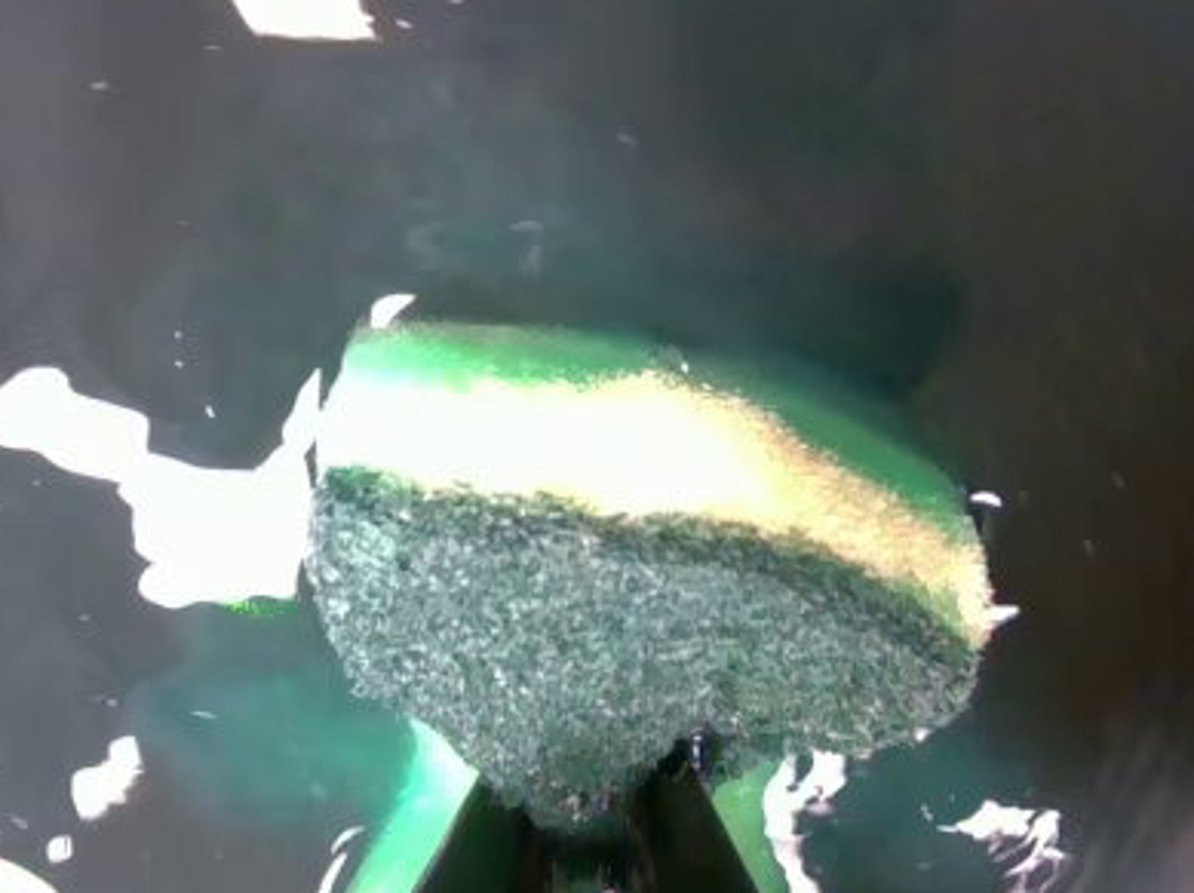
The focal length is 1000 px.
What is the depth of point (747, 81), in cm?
8.0
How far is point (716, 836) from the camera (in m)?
0.072
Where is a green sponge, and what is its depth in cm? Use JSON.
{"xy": [643, 550], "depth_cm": 7.3}
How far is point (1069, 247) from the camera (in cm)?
8.3
